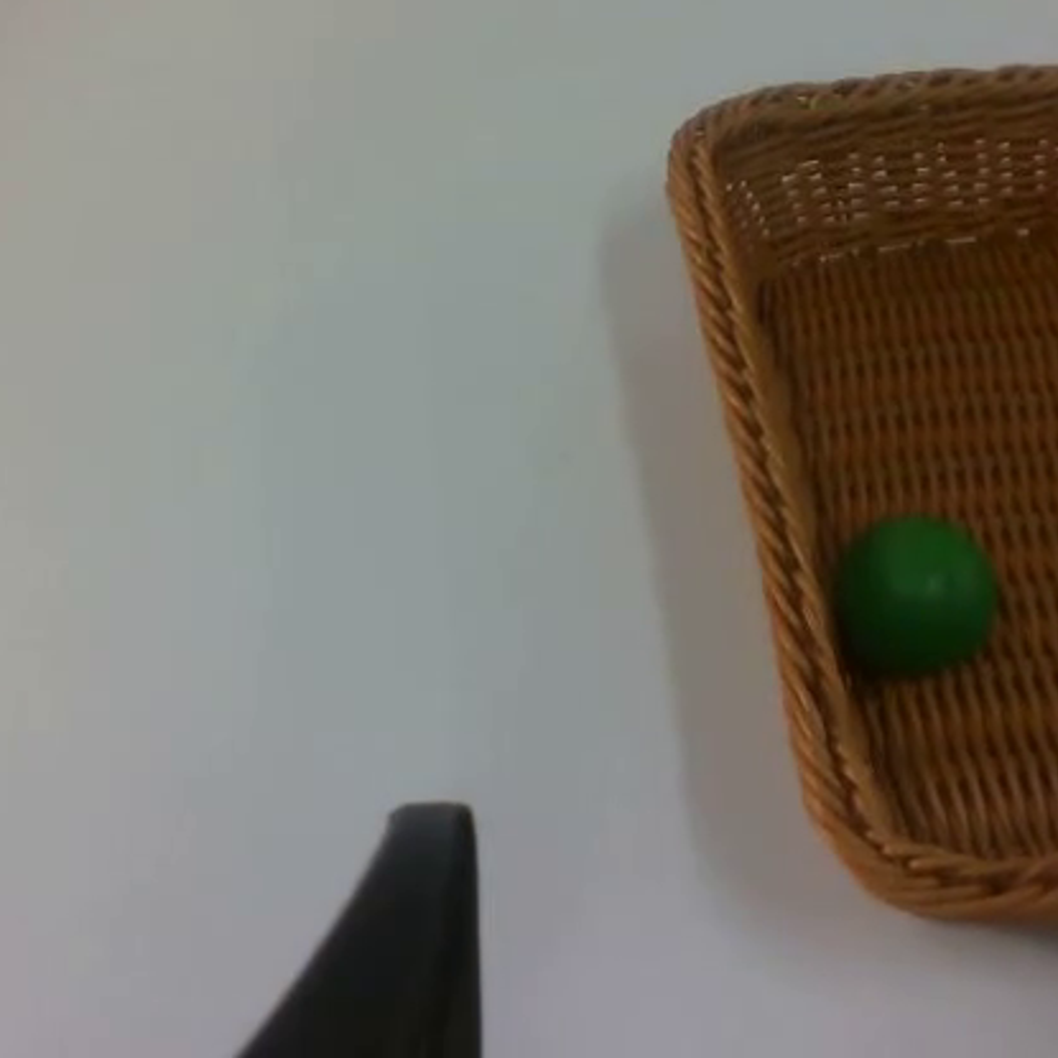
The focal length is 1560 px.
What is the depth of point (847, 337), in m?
0.55
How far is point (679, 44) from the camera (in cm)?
68.7
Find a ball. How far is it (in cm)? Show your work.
Pixel: (911, 590)
Endpoints: (901, 519), (931, 671)
Size in the image = √((931 - 901)² + (671 - 519)²) = 155 px
Actual size ≈ 4.4 cm
Distance = focal length × actual size / size in the image = 1560 × 4.4 / 155 = 44.3 cm
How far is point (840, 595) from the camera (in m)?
0.46
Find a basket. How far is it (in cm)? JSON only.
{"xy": [732, 370], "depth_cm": 47.3}
